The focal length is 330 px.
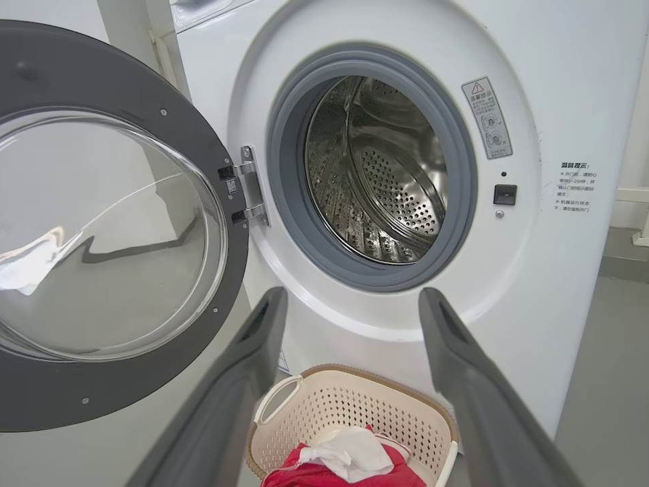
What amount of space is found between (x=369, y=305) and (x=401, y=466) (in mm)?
258

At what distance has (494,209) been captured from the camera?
1.220ft

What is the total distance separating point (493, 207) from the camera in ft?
1.219

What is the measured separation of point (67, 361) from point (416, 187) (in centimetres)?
72.9

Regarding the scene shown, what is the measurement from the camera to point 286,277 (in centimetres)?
63.5

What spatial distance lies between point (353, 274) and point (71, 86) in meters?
0.441

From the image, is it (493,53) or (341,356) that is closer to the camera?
(493,53)

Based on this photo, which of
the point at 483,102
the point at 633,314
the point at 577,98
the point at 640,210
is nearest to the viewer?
the point at 577,98

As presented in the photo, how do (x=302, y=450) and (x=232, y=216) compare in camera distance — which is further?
(x=232, y=216)

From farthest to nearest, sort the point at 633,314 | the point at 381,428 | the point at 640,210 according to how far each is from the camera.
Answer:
1. the point at 640,210
2. the point at 633,314
3. the point at 381,428

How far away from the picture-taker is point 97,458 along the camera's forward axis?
0.639 metres

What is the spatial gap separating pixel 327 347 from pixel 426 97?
45.9 cm

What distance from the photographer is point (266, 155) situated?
56.7cm

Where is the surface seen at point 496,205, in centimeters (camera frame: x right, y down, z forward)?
(19.4, -4.3, 36.8)

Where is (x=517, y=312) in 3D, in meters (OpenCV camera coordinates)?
(0.228, 0.081, 0.375)

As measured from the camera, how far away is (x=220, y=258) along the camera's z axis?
57.9cm

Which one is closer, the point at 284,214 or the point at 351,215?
the point at 284,214

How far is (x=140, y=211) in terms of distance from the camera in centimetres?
49.5

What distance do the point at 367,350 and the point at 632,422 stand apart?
522 mm

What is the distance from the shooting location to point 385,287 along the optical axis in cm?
51.1

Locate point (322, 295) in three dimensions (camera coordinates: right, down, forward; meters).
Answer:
(-0.004, 0.097, 0.608)

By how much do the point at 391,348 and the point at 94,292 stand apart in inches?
17.43

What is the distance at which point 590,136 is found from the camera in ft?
0.927
